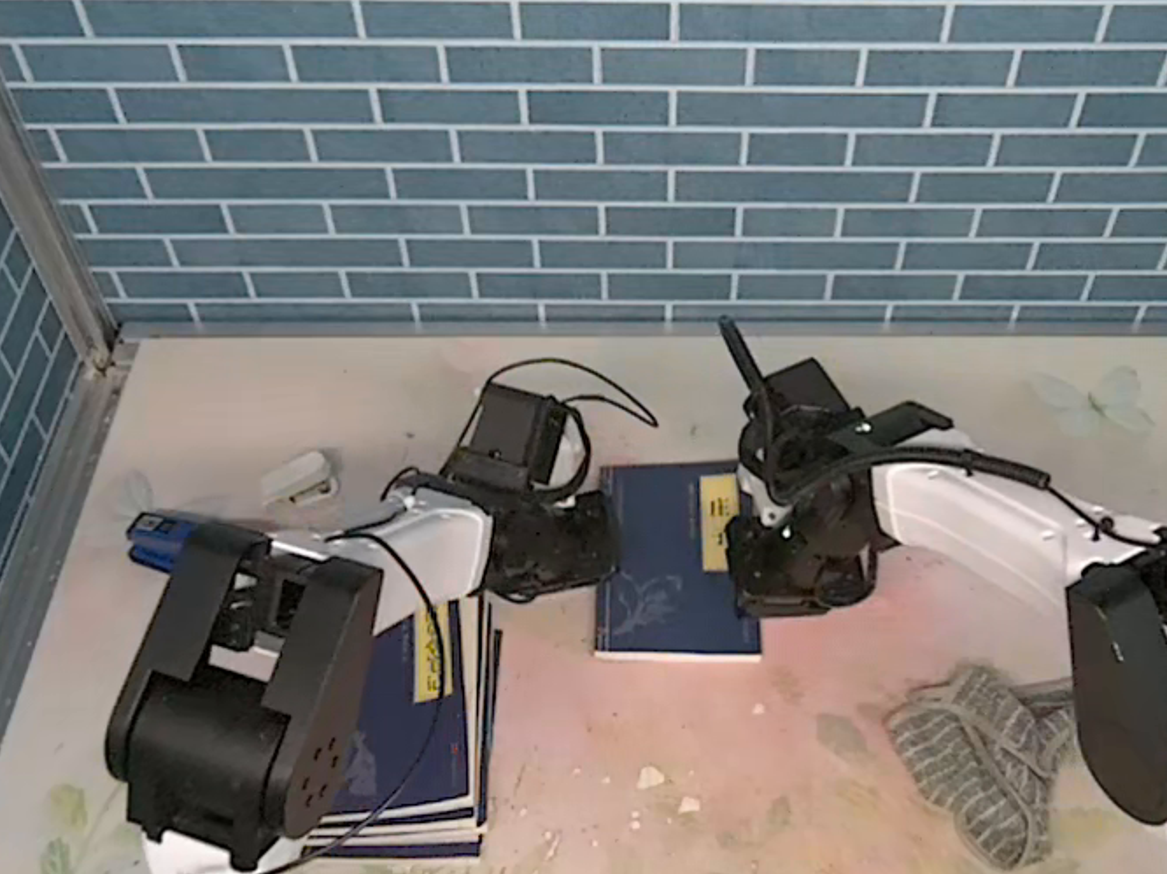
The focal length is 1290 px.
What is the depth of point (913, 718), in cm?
96.0
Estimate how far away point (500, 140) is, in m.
1.10
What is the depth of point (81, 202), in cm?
115.4
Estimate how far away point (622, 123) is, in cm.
109.5
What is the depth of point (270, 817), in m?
0.56
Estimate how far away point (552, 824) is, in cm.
92.0
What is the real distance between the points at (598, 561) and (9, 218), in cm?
62.1
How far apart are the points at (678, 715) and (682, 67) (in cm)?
51.8
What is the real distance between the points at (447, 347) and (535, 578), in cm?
37.9
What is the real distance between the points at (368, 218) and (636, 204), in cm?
24.5
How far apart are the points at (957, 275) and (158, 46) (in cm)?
73.3
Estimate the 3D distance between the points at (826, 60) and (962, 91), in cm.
11.8
